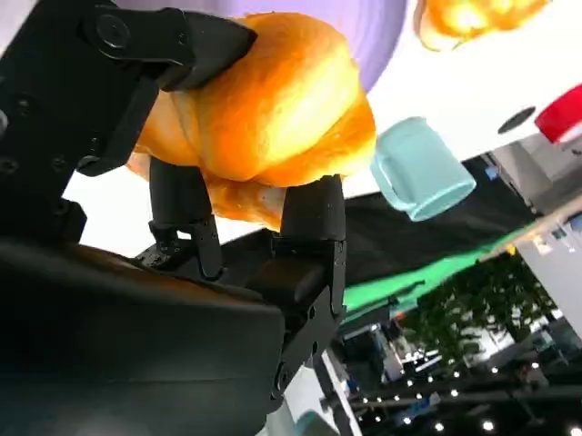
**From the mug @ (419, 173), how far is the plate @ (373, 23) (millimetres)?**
about 177 mm

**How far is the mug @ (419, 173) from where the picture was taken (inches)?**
about 14.4 in

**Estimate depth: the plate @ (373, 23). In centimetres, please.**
about 23.0 cm

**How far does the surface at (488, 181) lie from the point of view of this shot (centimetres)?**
about 95.1 cm

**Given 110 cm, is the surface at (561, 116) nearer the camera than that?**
yep

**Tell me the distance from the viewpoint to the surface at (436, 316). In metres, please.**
about 3.333 m

